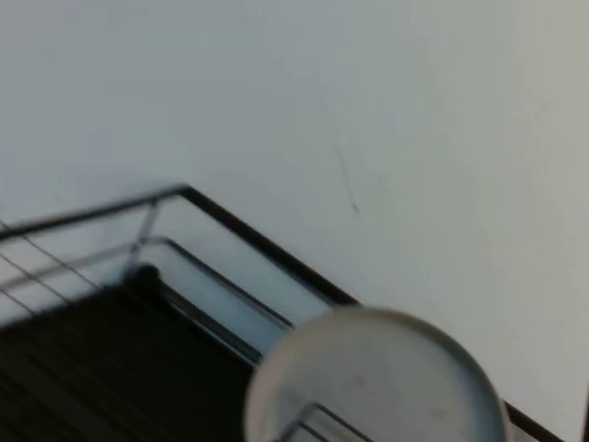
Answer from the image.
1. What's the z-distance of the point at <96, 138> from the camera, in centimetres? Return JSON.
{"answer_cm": 66.8}
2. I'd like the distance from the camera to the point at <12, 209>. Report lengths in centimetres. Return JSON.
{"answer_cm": 70.4}
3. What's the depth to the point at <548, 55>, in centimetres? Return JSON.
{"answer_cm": 54.9}
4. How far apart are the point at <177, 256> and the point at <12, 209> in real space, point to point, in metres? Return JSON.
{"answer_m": 0.161}
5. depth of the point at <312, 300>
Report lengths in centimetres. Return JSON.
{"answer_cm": 63.2}
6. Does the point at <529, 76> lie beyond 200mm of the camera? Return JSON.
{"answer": true}
